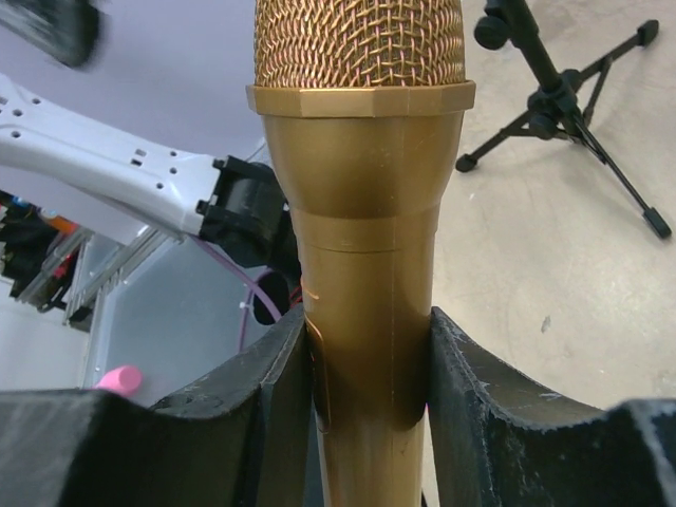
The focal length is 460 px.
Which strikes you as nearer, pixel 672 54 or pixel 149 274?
pixel 672 54

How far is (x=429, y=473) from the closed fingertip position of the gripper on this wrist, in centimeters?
24.0

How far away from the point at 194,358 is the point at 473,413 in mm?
605

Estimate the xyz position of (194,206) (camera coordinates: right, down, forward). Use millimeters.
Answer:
(-123, -41, 411)

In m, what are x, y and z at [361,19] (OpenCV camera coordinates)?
(0.004, -0.041, 0.081)

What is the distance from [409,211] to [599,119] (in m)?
0.351

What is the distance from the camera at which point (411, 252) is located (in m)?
0.102

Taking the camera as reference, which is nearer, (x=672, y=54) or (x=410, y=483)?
(x=410, y=483)

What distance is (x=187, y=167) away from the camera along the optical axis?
42.0 cm

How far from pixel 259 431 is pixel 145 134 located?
72.8 centimetres

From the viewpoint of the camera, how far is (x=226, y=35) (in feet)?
2.072

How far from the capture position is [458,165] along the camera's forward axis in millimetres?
439

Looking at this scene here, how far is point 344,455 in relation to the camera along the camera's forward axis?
0.130 metres

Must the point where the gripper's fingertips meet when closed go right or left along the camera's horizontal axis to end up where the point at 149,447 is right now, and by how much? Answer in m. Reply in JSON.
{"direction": "left", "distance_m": 0.028}

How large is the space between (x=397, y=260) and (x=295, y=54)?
1.83 inches

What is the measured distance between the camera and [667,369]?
261 millimetres

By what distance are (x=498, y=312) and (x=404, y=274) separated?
0.912 ft

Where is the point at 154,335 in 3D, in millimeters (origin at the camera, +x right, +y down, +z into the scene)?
(-289, 130, 750)

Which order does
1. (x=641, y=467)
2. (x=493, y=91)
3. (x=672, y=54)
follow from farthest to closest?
(x=493, y=91), (x=672, y=54), (x=641, y=467)

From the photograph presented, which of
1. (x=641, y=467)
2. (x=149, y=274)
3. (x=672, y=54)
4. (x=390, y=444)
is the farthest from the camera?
(x=149, y=274)

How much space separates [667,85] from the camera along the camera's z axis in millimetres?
337

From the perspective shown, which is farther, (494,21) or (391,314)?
(494,21)

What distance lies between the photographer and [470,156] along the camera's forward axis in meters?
0.426

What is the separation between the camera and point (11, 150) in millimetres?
383

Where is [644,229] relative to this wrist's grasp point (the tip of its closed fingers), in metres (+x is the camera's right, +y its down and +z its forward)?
(0.205, -0.045, 0.156)

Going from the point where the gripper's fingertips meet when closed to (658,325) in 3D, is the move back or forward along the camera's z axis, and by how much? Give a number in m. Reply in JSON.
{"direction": "forward", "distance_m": 0.125}

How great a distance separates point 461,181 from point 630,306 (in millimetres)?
199
